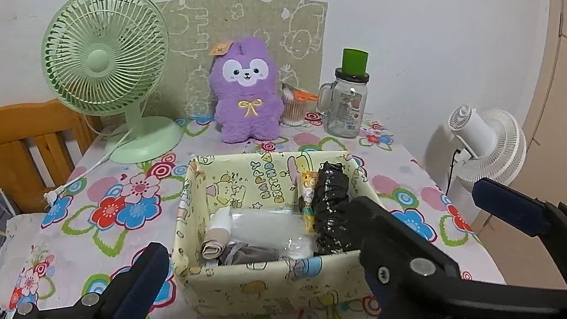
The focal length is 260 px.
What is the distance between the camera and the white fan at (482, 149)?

Around 56.5 centimetres.

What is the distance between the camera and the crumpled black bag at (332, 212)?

Around 25.6 centimetres.

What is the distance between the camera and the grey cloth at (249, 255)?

Around 24.4 centimetres.

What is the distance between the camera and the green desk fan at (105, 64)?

Around 30.1 centimetres.

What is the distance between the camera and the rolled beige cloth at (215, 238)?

Around 25.3 centimetres.

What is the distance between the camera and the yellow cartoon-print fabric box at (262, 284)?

Around 18.8 centimetres.

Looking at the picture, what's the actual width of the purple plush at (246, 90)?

13.1 centimetres

